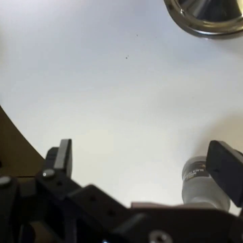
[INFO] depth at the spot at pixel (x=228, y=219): 3.7 inches
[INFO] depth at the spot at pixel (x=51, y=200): 4.1 inches
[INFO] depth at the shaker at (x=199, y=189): 8.5 inches
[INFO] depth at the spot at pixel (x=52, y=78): 12.4 inches
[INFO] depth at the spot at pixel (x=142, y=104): 11.3 inches
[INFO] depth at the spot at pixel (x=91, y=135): 12.5 inches
